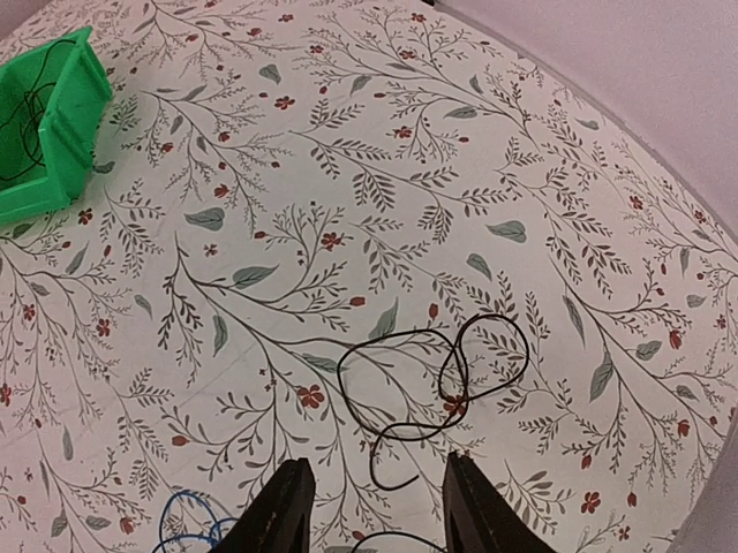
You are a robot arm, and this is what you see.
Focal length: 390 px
### how far is the green divided bin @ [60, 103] off the gripper centerline, left or right? Measure in centimetres.
25.2 to the left

### How far does the green divided bin lie from the point of view of this shot? Measure in centimetres. Number only.
22.9

### in the cam frame, jaws up or down toward the green divided bin
up

